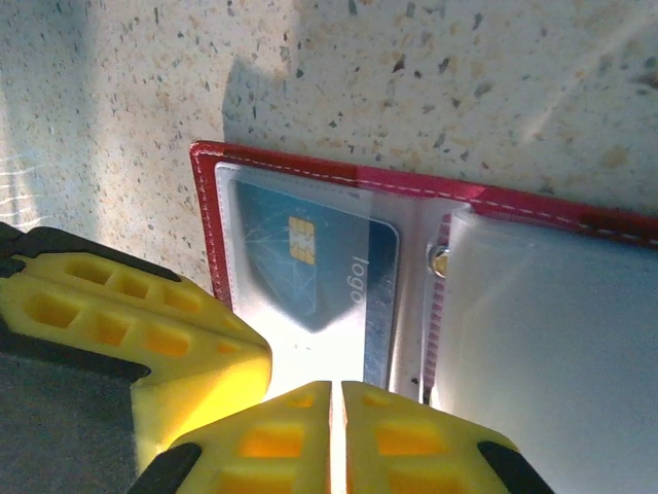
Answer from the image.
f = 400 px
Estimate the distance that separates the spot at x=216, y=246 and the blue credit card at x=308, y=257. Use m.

0.041 m

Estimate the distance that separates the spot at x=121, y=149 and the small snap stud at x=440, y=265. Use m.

0.143 m

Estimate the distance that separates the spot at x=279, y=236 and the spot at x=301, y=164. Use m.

0.021 m

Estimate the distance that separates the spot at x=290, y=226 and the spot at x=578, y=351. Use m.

0.067 m

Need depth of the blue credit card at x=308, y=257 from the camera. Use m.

0.102 m

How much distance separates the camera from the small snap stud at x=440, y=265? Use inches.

3.2 in

